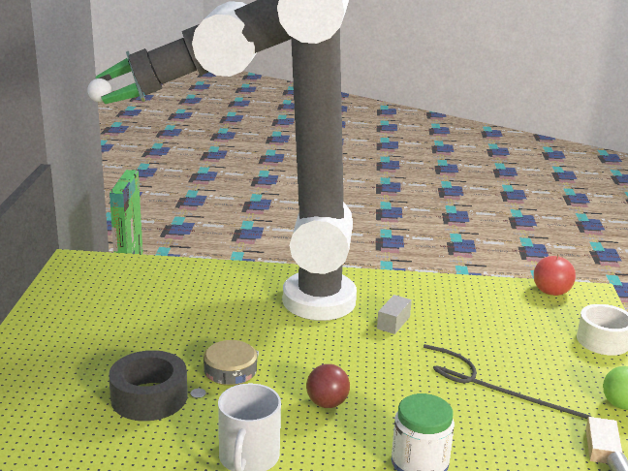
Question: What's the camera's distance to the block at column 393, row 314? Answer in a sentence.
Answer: It's 5.0 feet away.

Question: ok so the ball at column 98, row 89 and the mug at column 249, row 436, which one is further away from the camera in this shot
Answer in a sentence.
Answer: The ball sits farther back.

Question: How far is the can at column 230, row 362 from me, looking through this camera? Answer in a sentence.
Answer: The can at column 230, row 362 sits about 4.5 feet away.

